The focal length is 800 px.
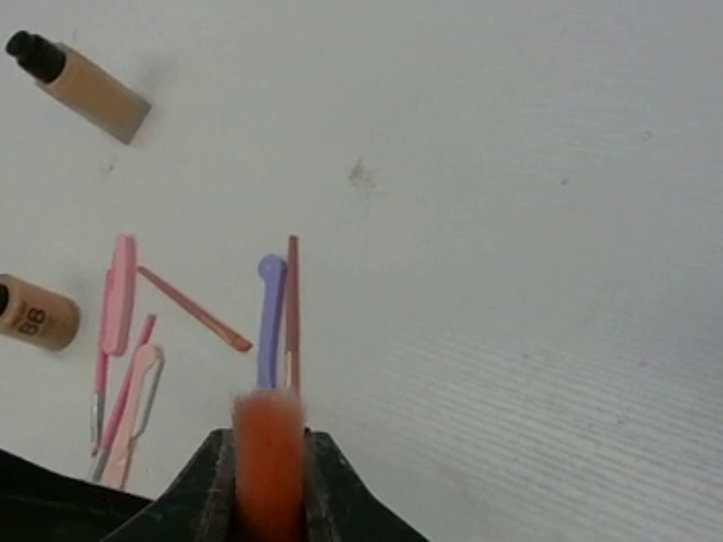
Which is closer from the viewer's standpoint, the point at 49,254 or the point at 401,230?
the point at 401,230

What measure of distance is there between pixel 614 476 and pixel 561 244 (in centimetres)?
10.5

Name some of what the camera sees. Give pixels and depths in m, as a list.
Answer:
- white bench [602,157]: 0.379 m
- pink pencil [120,299]: 0.479 m
- purple pencil [271,309]: 0.429 m
- orange pencil [271,471]: 0.105 m
- tan bottle [84,90]: 0.485 m

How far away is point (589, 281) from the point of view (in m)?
0.363

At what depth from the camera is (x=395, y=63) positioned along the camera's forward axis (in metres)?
0.449

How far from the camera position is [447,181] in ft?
1.347

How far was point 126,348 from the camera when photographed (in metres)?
0.471

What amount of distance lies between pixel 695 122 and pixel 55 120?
0.422 meters

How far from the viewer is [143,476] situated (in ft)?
1.427

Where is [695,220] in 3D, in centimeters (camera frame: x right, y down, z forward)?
(13.8, -2.0, 35.2)

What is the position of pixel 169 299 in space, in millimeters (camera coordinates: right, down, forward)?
(-114, 17, 468)

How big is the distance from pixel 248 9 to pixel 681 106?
10.73 inches

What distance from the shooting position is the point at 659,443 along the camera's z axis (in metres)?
0.328

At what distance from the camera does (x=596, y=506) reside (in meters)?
0.330

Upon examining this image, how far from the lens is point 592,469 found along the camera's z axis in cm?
33.5

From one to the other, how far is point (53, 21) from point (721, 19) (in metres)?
0.469

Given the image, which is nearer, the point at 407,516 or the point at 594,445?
the point at 594,445

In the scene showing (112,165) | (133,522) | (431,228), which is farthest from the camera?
(112,165)
